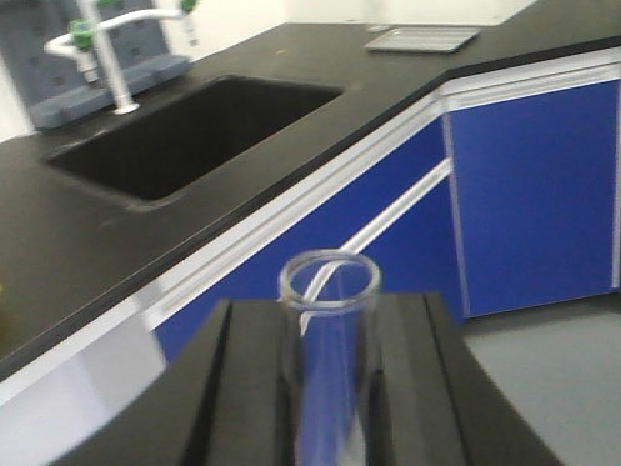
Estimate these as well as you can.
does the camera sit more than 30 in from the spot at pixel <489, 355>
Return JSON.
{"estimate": true}
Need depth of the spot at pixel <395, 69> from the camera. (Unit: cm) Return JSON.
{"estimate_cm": 127.6}
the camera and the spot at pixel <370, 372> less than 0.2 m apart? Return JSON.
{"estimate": true}
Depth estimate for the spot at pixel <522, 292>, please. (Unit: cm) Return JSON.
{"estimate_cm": 155.0}
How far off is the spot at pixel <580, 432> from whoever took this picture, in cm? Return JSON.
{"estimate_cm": 135.4}
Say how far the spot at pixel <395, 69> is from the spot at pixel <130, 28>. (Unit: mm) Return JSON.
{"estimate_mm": 648}
